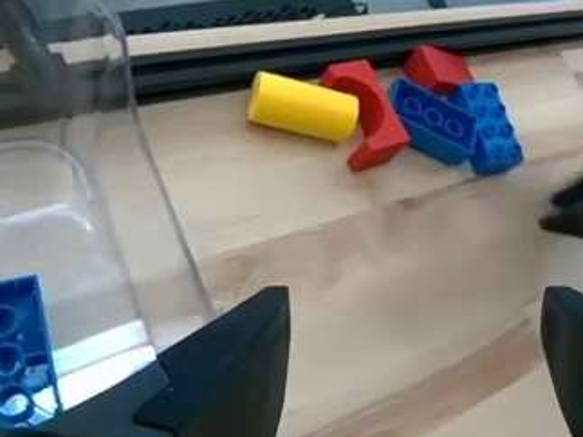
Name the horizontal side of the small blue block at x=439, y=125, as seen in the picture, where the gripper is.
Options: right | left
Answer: left
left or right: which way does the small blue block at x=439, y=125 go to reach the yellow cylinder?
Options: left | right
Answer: left
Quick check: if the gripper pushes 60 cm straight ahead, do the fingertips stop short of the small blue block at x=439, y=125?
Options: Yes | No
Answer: No
